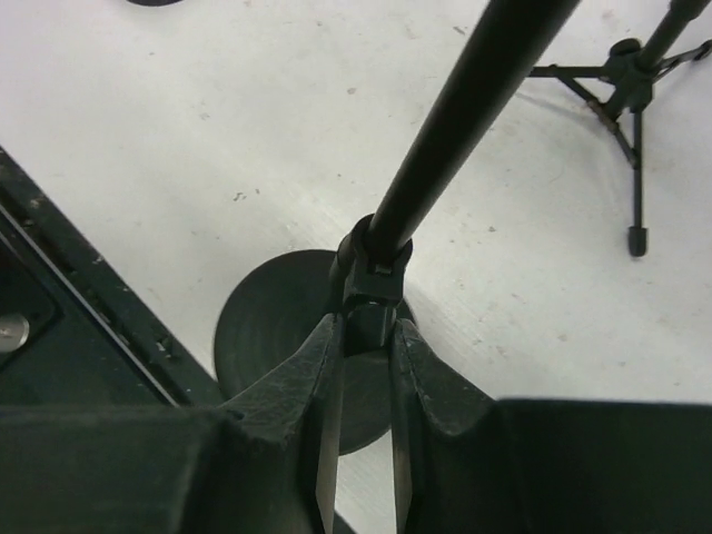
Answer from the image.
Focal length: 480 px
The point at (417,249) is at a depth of 36.7 cm.
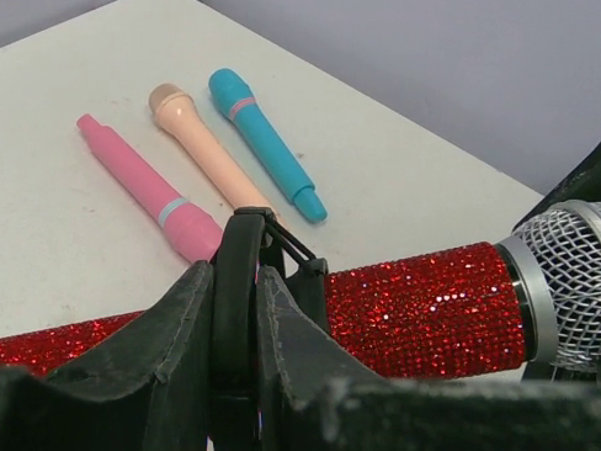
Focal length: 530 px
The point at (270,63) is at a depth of 75.3 cm.
